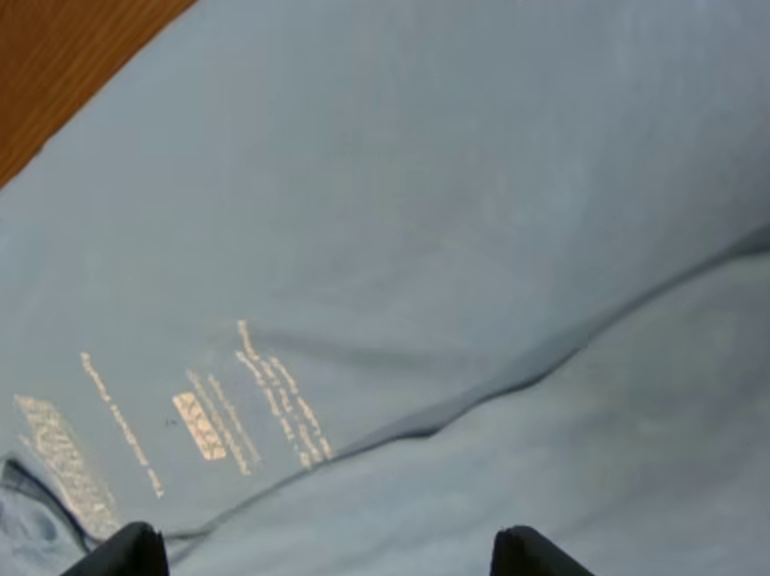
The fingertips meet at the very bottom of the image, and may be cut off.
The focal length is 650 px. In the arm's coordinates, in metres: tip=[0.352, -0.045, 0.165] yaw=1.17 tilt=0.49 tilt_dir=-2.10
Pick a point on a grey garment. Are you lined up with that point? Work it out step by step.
Grey garment: at (415, 157)
Where the gripper would land: (548, 268)
Error right in the picture ≈ -0.054 m
Error up in the picture ≈ 0.036 m
Picture right, in the arm's axes = (cos(yaw), sin(yaw)) = (cos(1.17), sin(1.17)) = (0.390, 0.921)
Picture up, in the arm's axes = (-sin(yaw), cos(yaw)) = (-0.921, 0.390)
Move = error right · picture right + error up · picture up = -0.054 · (0.390, 0.921) + 0.036 · (-0.921, 0.390) = (-0.054, -0.036) m
New position = tip + move = (0.352, -0.045) + (-0.054, -0.036) = (0.298, -0.081) m
Length of the move = √((-0.054)² + (-0.036)²) = 0.065 m
Lined up (within 0.02 m)? 0.065 ≥ 0.02, so no
